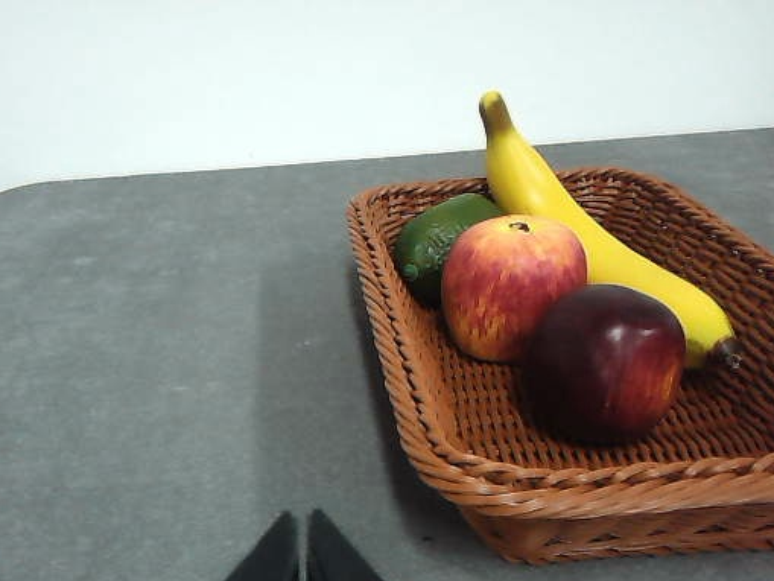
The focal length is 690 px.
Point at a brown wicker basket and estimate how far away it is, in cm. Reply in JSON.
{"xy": [414, 412], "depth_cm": 24.3}
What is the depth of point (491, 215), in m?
0.394
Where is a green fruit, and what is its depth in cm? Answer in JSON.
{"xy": [437, 238], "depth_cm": 38.4}
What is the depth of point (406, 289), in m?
0.393
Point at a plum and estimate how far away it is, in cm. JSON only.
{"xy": [607, 361], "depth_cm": 26.7}
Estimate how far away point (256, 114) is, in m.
0.680
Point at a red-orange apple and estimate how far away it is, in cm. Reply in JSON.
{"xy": [513, 283], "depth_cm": 31.8}
